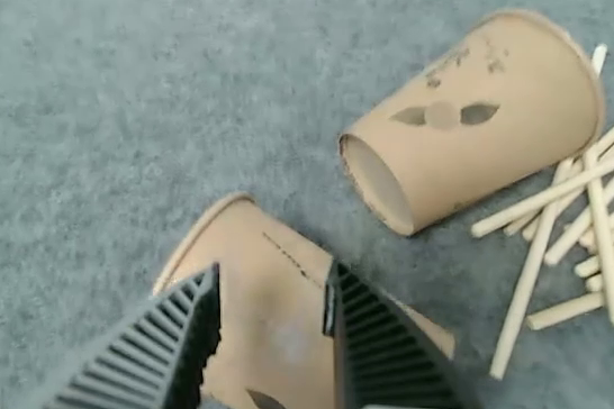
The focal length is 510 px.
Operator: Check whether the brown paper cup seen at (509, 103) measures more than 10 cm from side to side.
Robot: nope
